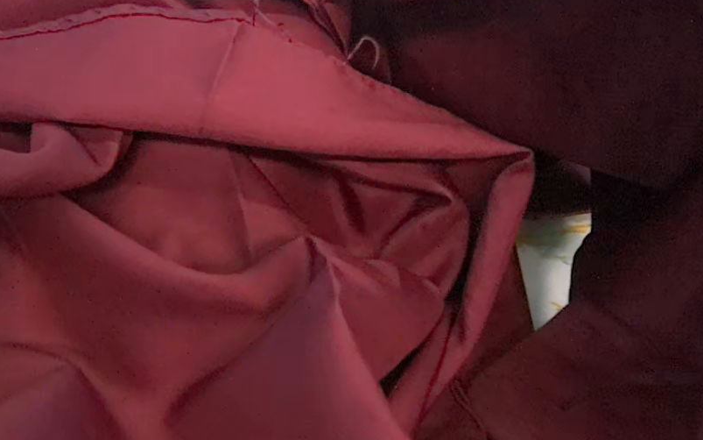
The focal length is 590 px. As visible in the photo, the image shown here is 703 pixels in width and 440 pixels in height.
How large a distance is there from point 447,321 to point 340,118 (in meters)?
0.06

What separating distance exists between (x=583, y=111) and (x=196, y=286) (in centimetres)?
11.1

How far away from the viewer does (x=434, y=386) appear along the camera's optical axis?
0.16 m

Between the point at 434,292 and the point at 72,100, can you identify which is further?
the point at 434,292

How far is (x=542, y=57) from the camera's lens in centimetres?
16.7

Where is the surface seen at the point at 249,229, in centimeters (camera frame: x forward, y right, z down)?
(15.3, -2.8, 0.2)

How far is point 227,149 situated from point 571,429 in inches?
4.40

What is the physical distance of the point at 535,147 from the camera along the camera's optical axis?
0.18 m

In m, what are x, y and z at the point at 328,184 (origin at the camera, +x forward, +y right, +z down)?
(0.164, -0.007, -0.009)

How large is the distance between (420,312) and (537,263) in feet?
0.33

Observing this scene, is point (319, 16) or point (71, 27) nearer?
point (71, 27)

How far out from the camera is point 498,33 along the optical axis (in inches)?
6.60

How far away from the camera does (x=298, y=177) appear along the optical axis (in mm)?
162

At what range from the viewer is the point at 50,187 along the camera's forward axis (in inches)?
5.16

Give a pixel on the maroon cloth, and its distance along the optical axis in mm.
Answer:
[200, 274], 140 mm

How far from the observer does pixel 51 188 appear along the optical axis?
0.13 meters

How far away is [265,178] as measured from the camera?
0.16m

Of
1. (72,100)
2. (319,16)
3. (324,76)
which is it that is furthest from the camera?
(319,16)
